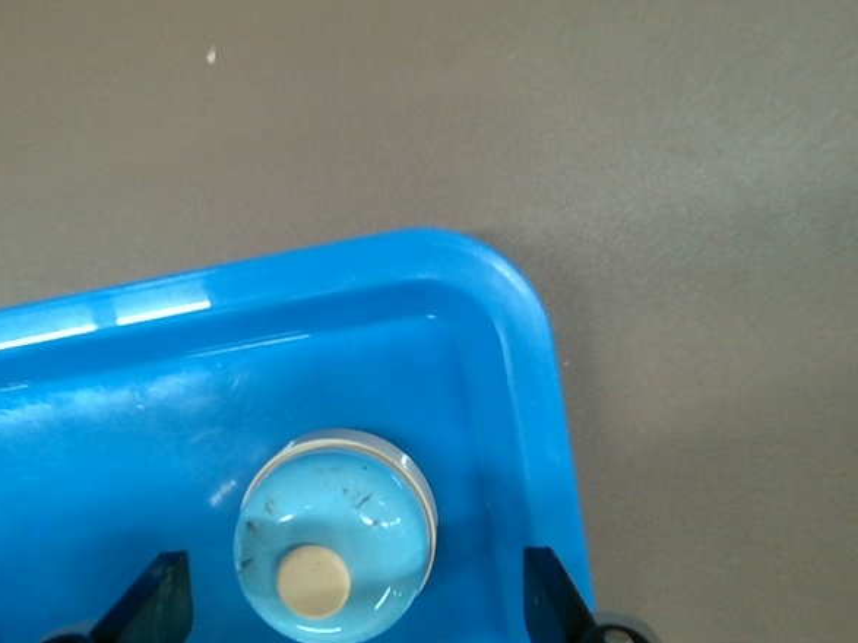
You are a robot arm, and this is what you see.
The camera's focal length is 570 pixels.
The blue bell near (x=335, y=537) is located 1.6 centimetres from the end effector's fingertips.
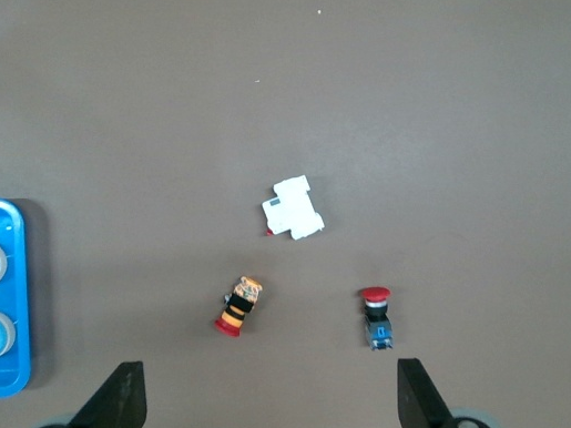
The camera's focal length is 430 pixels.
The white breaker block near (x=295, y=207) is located 40.3 centimetres from the end effector's fingertips.
